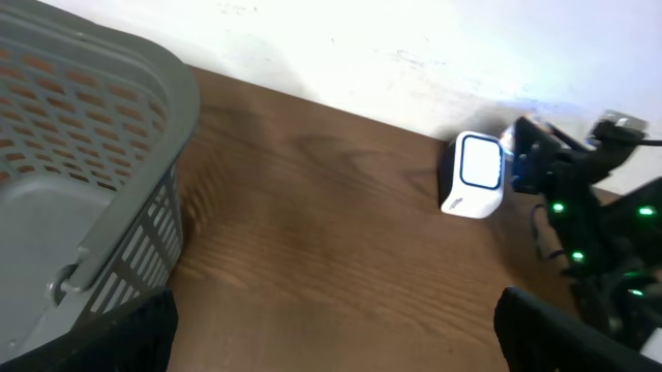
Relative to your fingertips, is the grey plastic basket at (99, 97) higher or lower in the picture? Higher.
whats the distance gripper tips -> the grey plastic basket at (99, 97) 33.0 cm.
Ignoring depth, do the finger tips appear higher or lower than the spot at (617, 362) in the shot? Higher.
